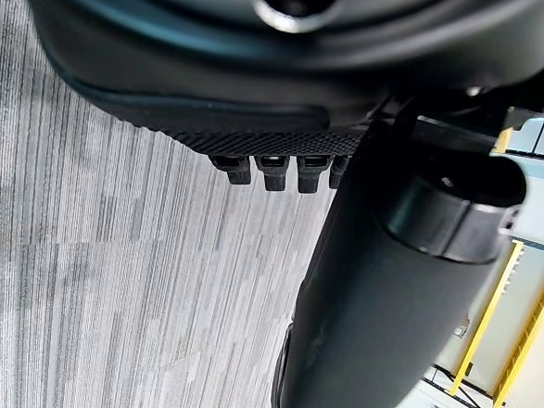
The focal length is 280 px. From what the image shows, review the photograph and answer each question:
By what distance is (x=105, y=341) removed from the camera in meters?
0.76

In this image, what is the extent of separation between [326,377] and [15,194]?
65.3 centimetres

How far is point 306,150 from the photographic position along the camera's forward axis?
0.337ft

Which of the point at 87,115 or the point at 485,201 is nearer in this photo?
the point at 485,201

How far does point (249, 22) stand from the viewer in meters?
0.04

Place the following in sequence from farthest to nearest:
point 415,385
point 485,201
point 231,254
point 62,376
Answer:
point 231,254
point 62,376
point 415,385
point 485,201

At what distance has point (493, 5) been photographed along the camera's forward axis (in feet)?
0.12

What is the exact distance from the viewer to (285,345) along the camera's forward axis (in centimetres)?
9.7

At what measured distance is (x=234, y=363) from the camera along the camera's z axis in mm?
1299

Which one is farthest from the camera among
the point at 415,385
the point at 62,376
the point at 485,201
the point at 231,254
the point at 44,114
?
the point at 231,254

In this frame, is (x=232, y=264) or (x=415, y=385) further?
(x=232, y=264)

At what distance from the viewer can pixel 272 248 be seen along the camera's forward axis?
3.966ft

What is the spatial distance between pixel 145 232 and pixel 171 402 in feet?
2.42

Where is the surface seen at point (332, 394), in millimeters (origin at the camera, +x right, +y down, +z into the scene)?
(17, 55, 79)

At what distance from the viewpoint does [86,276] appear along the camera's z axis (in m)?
0.67

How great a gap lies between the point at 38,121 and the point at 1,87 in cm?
6.7

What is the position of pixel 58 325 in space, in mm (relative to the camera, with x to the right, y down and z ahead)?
(-474, 273, 660)

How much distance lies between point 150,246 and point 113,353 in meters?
0.32

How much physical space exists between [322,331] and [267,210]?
3.324 ft

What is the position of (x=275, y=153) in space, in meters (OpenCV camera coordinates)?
(0.001, -0.019, 0.107)

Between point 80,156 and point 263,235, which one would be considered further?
point 263,235

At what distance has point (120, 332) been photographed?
0.79 meters

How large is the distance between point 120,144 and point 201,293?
55.7 cm
